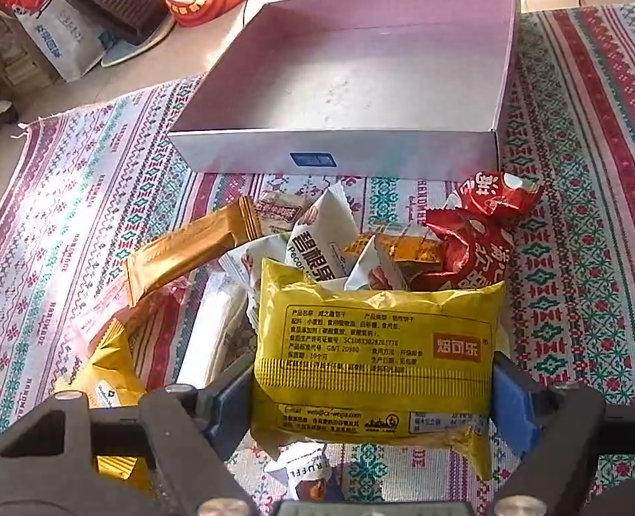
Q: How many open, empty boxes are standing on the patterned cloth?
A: One box
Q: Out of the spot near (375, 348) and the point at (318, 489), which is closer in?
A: The spot near (375, 348)
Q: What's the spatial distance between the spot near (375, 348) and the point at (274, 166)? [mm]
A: 268 millimeters
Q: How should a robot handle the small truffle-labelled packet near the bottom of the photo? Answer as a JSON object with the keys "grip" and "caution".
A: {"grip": "gentle pinch across the wrapper", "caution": "avoid squeezing hard, as the contents may be crushed"}
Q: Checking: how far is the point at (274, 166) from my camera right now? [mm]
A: 367 millimeters
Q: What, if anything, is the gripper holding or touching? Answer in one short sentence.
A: The gripper is holding a yellow snack packet with printed Chinese text between its jaws.
